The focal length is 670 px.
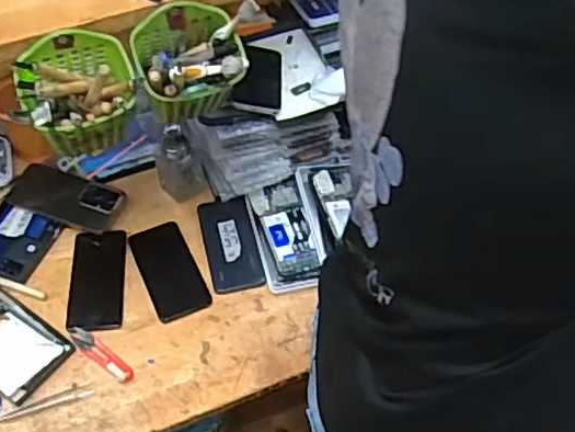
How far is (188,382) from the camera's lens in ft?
2.653

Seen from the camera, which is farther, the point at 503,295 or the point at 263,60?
the point at 263,60

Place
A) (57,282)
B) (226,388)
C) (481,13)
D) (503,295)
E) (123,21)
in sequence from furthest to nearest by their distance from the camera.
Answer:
(57,282), (226,388), (123,21), (503,295), (481,13)

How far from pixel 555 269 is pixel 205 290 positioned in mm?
572

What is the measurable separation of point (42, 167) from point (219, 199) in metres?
0.265

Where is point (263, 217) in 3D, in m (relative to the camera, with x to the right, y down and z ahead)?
(-0.034, 0.002, 0.928)

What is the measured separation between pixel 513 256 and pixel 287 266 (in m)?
0.510

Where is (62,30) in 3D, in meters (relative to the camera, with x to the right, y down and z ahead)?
(-0.206, -0.170, 0.606)

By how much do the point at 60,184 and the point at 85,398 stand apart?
12.78 inches

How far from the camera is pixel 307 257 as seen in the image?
2.911ft

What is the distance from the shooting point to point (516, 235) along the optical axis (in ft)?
1.234

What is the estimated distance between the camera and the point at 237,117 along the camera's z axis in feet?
2.930

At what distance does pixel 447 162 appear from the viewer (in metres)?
0.365

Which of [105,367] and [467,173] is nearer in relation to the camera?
[467,173]

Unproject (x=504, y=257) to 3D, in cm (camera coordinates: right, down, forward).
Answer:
(12.4, 2.4, 38.5)

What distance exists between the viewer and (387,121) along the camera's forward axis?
0.388 m

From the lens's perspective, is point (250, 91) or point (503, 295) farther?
point (250, 91)

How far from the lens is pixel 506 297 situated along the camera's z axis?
15.77 inches

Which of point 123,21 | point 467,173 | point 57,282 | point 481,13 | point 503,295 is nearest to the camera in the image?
point 481,13

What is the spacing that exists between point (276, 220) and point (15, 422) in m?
0.414

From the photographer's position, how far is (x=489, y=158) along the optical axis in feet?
1.159

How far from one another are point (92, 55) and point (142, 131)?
34.3 cm

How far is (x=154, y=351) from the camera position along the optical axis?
0.834 meters
